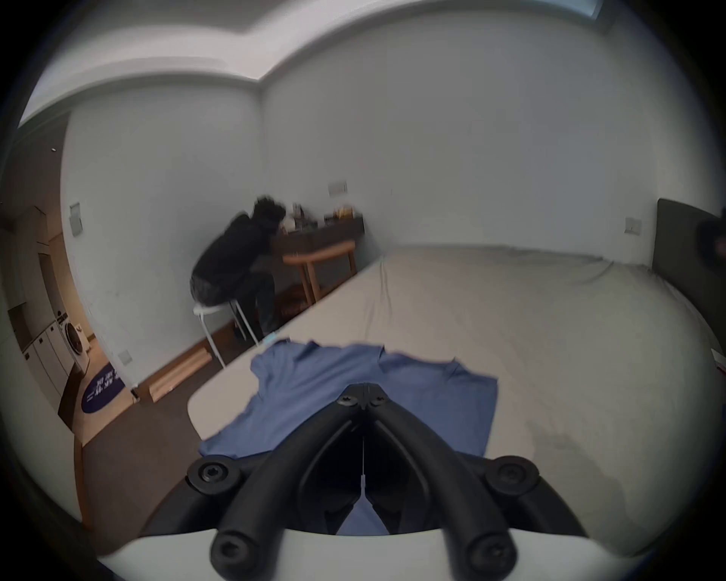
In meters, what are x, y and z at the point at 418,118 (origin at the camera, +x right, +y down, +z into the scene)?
(0.352, -1.099, 1.053)

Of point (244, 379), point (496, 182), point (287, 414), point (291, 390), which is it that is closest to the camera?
point (287, 414)

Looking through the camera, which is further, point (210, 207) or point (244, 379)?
point (210, 207)

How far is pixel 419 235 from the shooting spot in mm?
1426

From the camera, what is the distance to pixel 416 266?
3.427ft

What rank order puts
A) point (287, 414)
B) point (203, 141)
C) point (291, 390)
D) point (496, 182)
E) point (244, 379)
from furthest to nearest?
point (203, 141) → point (496, 182) → point (244, 379) → point (291, 390) → point (287, 414)

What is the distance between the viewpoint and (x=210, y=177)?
4.275 ft

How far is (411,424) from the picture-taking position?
70mm

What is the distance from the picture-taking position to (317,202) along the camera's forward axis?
1708 millimetres

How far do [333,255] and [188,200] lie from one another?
50.84 inches

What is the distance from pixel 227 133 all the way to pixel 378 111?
1.33 m

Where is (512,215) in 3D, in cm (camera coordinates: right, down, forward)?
(91.3, -46.3, 105.2)

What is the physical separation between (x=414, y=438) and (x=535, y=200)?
146.2cm

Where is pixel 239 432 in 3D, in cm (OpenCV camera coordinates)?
(-25.4, 29.0, 33.1)

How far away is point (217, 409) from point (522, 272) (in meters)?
1.21

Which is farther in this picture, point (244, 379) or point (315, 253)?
point (315, 253)

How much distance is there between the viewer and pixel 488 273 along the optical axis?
0.85 meters

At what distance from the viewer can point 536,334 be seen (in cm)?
45.0

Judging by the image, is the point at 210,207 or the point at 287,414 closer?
the point at 287,414

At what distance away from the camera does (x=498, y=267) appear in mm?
885

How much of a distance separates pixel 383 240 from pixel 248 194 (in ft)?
4.25

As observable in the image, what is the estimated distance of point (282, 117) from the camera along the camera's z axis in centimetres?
145.7

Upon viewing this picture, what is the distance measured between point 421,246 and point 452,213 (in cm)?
30.6
